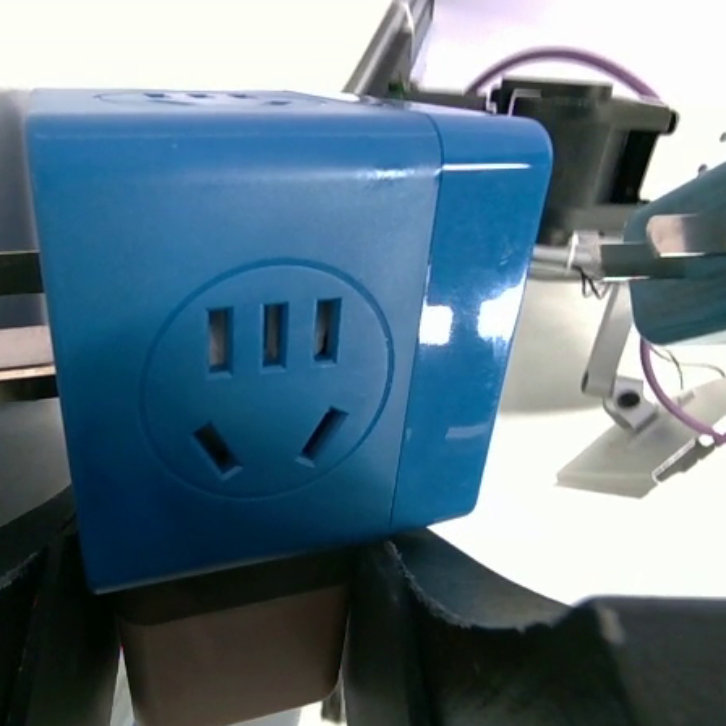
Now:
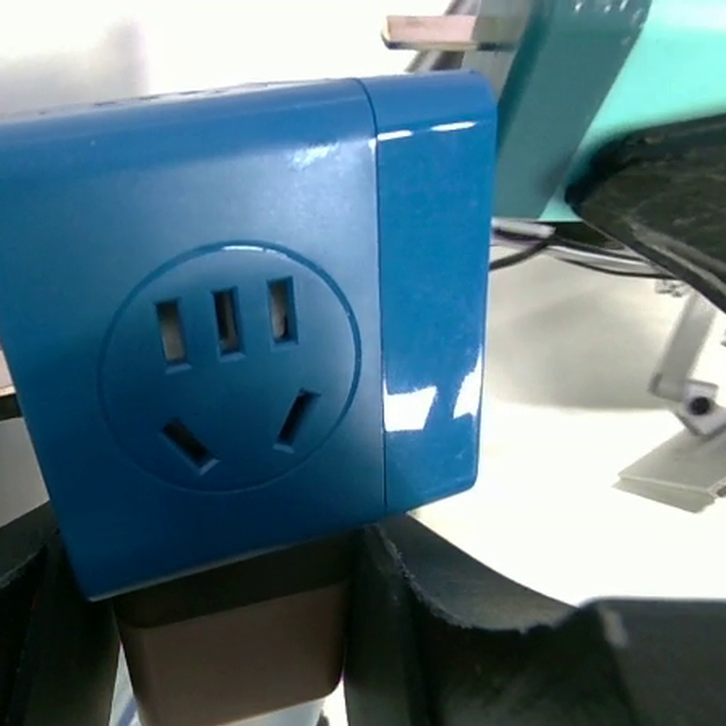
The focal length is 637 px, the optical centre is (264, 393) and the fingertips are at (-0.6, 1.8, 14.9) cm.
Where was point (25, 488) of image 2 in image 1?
[32, 486]
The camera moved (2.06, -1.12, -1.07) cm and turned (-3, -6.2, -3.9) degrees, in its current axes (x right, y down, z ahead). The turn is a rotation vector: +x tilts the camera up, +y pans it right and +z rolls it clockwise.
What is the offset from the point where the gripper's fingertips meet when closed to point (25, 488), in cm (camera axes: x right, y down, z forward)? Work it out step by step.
Same point in image 1: (32, 486)
Lens distortion: small
Without the rotation = (32, 486) rotated by (3, 6.2, 3.9) degrees = (104, 437)
Parallax in x = 104 - 25 = 79 px
Pixels from centre = 104 - 264 = -160 px
Depth = (focal length · move right - pixels from centre · move ahead) / parallax = (637 · 2.06 - (-160) · (-1.07)) / 79 = (1312.22 - 171.2) / 79 = 1141.02 / 79 = 14.4 cm
Right of the camera = (x - centre x) · depth / focal length = (25 - 264) · 14.4 / 637 = -5.4 cm
Down from the camera = (y - centre y) · depth / focal length = (488 - 393) · 14.4 / 637 = 2.1 cm
From the fingertips = (right, down, depth) - fingertips = (-5.4, 2.1, 14.4) - (-0.6, 1.8, 14.9) = (-4.8, 0.3, -0.5) cm
If I closed now, would that point be between the fingertips? maybe
